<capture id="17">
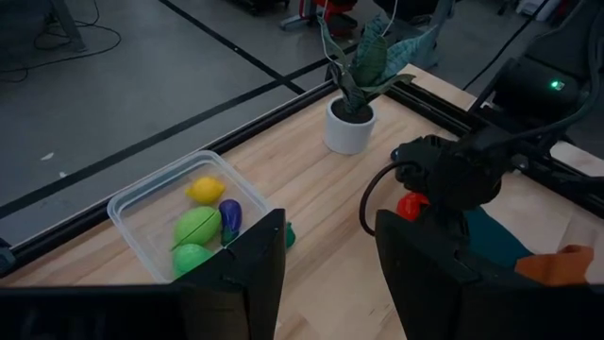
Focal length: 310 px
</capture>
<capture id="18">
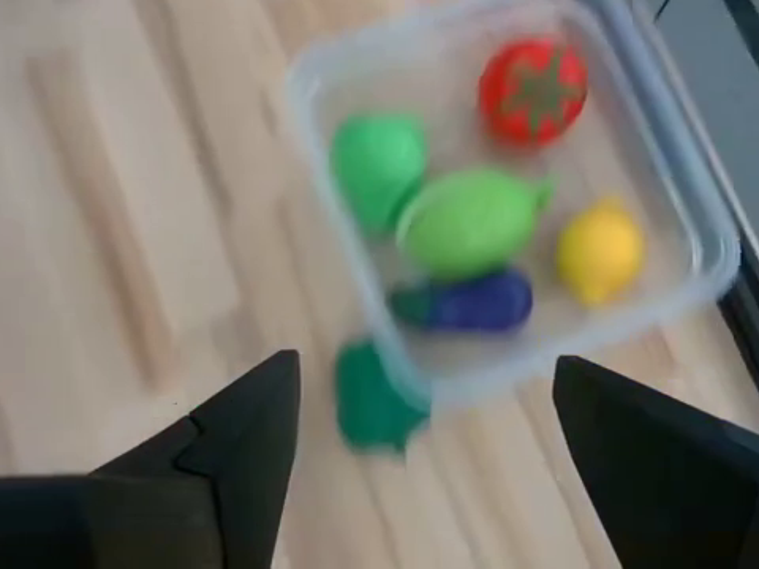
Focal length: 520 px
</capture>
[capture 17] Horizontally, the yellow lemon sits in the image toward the left.
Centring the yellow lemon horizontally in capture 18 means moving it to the left.
